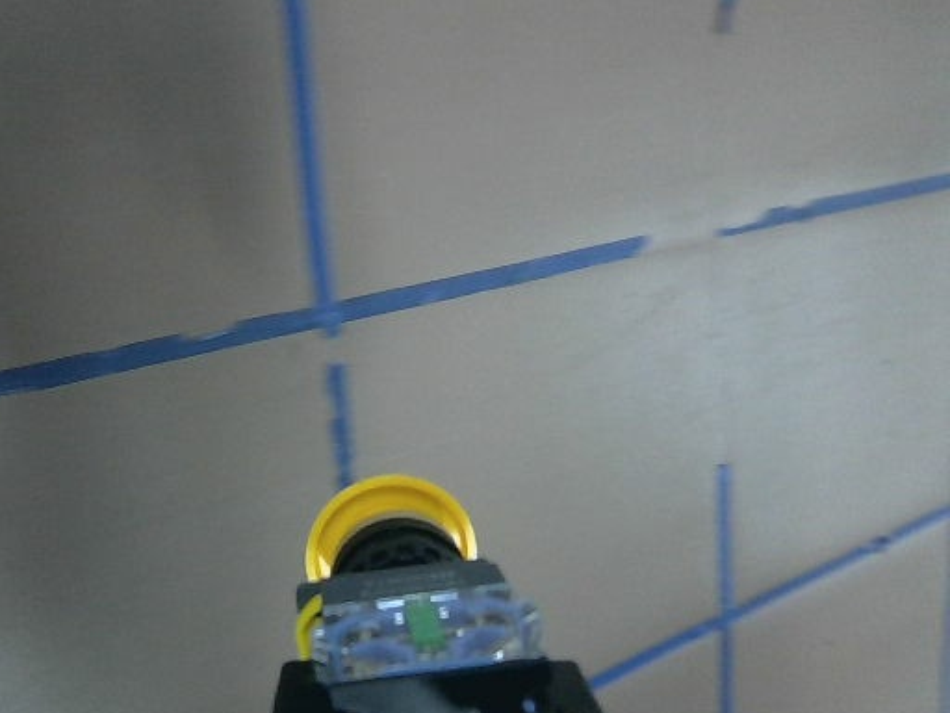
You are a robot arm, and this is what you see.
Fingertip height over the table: 21.9 centimeters.
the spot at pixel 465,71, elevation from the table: 0.0 centimeters.
